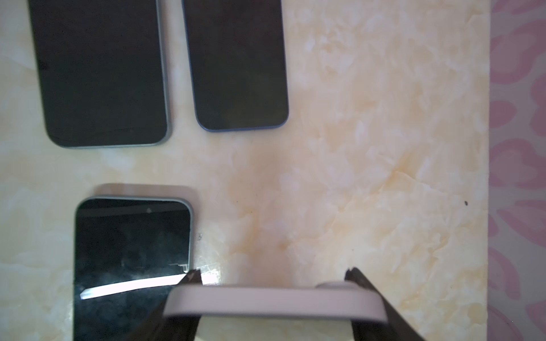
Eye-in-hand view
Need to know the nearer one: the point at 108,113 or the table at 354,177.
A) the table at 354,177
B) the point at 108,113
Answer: B
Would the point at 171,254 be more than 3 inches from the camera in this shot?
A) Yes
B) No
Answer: A
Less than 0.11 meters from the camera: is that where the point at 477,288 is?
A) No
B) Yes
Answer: A
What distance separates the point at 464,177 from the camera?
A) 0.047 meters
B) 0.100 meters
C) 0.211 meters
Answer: C
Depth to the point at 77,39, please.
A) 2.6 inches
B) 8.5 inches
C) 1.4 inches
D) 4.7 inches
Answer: D
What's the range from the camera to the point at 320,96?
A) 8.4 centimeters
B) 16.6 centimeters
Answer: B
